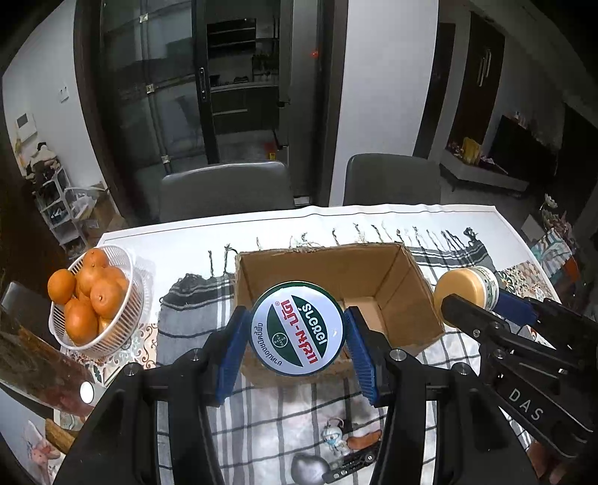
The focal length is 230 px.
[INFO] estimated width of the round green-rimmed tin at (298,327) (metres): 0.043
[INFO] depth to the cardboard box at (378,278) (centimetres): 35.8
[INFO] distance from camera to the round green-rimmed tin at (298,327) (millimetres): 101
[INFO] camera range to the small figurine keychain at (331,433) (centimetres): 23.7
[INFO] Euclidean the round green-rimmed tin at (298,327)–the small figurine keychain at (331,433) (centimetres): 25.3
